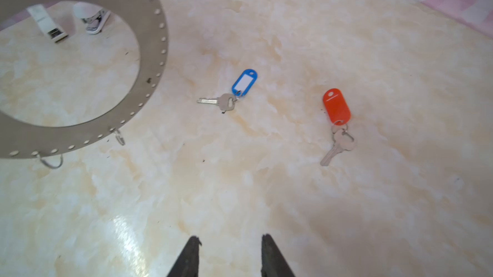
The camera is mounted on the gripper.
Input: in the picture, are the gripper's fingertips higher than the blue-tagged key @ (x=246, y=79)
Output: no
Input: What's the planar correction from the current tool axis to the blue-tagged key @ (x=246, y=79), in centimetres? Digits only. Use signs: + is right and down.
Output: (2.8, -3.8)
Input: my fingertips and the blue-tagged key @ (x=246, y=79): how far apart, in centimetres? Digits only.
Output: 21.5
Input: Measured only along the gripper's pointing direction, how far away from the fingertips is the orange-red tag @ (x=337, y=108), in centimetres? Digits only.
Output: 15.4
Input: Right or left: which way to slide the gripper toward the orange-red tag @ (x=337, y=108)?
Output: right
